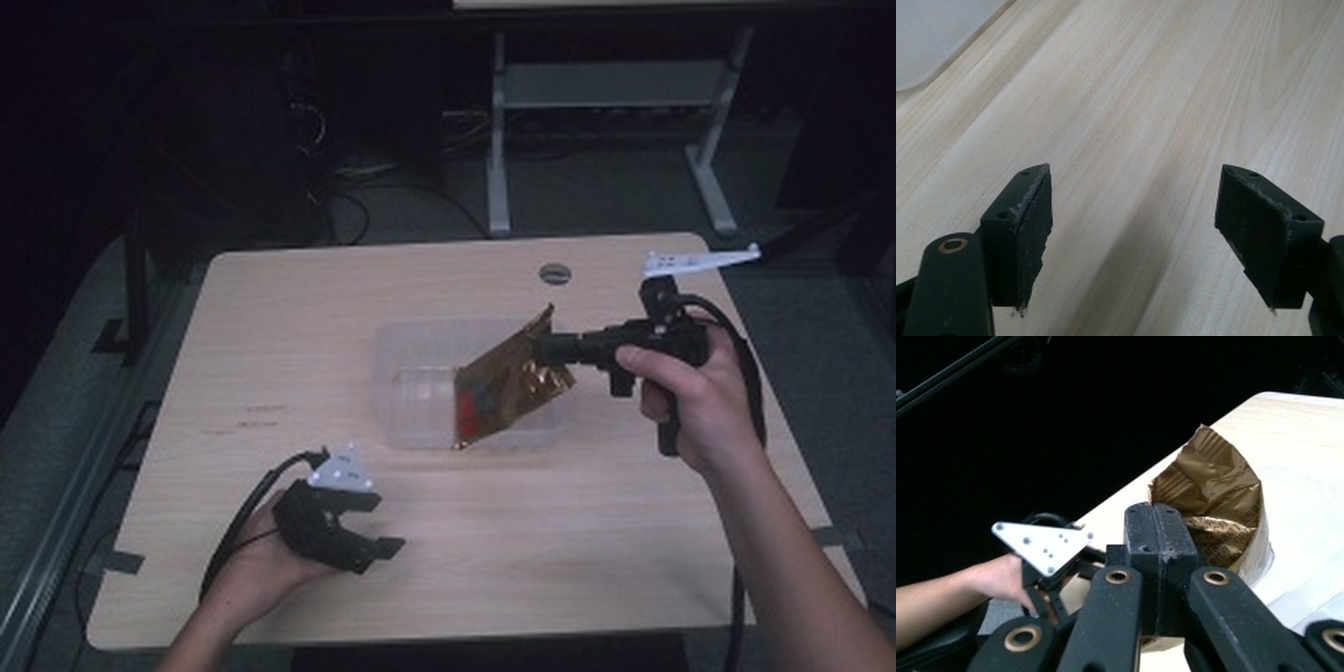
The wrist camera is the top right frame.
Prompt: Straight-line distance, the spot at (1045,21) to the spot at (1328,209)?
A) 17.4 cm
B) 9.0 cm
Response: A) 17.4 cm

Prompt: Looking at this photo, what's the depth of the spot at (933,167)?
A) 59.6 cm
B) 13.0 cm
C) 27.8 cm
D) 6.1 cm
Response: B) 13.0 cm

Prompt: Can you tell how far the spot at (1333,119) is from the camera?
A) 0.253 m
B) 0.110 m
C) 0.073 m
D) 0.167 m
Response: D) 0.167 m

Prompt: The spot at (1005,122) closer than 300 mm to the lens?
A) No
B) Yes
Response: B) Yes

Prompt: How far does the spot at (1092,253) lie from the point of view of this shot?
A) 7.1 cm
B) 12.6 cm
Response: B) 12.6 cm

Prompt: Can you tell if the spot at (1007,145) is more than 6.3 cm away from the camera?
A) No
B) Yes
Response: B) Yes

